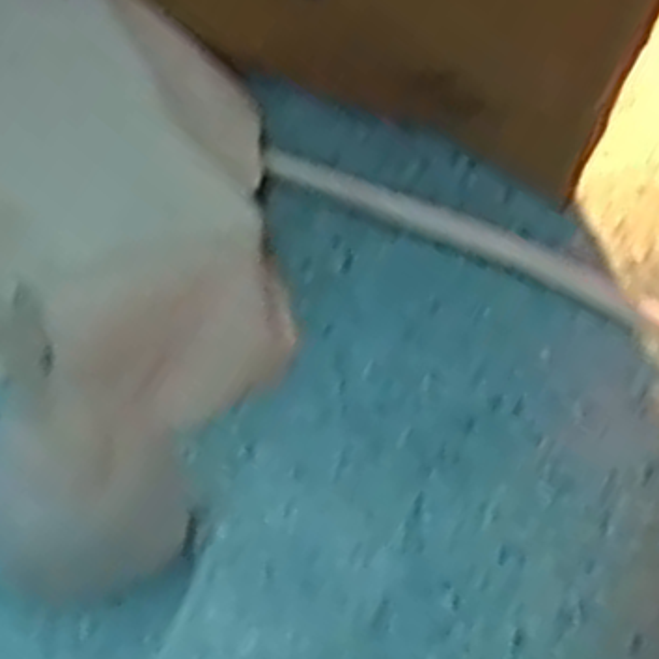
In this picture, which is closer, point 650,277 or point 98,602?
point 98,602

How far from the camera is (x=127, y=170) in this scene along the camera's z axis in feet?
0.88

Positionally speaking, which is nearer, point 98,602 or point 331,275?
point 98,602

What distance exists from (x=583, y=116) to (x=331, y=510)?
85 millimetres

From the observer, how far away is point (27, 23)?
273 mm

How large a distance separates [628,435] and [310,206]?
76 mm

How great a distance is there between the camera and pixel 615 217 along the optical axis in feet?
0.95

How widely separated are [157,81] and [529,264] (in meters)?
0.08

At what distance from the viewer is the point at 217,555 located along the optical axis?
25.9 centimetres

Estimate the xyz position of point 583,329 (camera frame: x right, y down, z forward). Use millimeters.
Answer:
(49, 0, 281)

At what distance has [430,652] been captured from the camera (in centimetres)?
25.4

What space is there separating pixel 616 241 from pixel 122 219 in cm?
9.8

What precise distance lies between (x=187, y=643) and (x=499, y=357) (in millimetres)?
79

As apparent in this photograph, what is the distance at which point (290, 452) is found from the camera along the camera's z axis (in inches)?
10.55

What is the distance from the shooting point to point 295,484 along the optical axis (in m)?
0.27

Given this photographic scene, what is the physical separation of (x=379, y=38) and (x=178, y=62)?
0.04 metres

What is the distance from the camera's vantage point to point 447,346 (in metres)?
0.28

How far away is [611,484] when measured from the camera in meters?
0.27

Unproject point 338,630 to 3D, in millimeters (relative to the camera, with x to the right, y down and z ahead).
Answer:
(2, 53, 255)

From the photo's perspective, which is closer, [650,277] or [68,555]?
[68,555]

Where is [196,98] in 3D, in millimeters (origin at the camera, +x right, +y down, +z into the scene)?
(-26, -45, 282)
